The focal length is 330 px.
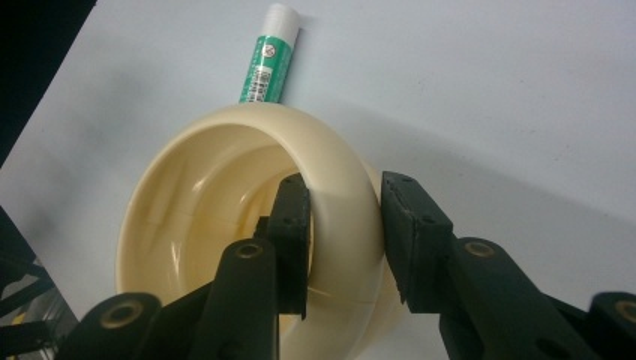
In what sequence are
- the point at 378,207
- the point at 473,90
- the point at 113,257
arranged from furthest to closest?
the point at 113,257, the point at 473,90, the point at 378,207

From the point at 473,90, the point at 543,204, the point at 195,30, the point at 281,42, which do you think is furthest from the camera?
the point at 195,30

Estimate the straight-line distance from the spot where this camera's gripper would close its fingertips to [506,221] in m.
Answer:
0.090

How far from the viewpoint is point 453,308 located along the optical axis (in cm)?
6.7

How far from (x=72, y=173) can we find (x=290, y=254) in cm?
36.5

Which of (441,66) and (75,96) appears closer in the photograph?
(441,66)

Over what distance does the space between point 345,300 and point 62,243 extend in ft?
1.125

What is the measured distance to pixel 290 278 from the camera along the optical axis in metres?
0.074

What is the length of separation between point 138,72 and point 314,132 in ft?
1.015

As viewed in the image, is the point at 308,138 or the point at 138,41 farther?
the point at 138,41

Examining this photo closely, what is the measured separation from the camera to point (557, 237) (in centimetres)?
14.1

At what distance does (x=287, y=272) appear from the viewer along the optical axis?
74mm

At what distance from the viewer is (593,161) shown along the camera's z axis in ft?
0.468

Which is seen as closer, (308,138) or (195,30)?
(308,138)

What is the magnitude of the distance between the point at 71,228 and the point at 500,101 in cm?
37.3

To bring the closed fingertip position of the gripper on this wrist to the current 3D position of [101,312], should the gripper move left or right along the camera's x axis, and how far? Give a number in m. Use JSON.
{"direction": "left", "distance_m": 0.047}

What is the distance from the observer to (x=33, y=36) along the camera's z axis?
433 mm

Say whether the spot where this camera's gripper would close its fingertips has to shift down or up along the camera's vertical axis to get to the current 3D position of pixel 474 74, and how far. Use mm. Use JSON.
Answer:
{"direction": "up", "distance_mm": 64}

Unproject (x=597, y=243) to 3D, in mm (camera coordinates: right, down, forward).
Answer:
(117, 27, 135)

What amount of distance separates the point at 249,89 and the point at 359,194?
0.494ft

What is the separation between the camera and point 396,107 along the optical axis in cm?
19.2

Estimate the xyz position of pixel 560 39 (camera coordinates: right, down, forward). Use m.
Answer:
(0.121, -0.070, 0.161)

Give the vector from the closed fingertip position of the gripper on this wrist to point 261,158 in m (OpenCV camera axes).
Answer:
(-0.036, -0.017, 0.047)

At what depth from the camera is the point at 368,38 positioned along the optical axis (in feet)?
0.706

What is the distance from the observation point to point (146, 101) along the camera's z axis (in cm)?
31.2

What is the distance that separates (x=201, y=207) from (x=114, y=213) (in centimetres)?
17.2

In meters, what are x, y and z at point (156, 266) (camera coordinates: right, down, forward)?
(-0.079, 0.043, 0.160)
